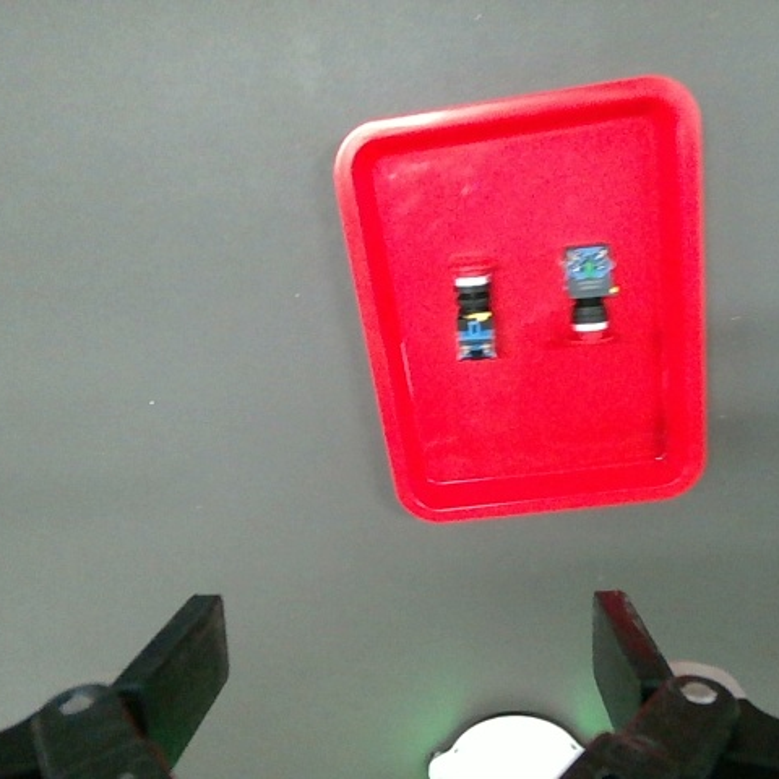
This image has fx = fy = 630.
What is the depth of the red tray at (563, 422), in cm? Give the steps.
Physical size ≈ 33.3 cm
Edge pixels: (509, 99), (572, 506)
Size in pixels = √((572 - 509)² + (506 - 99)²) = 412 px
Distance from the camera = focal length · physical size / size in pixels = 630 · 33.3 / 412 = 50.9 cm
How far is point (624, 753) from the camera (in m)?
0.084
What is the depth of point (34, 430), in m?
0.576
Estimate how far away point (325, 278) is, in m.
0.517
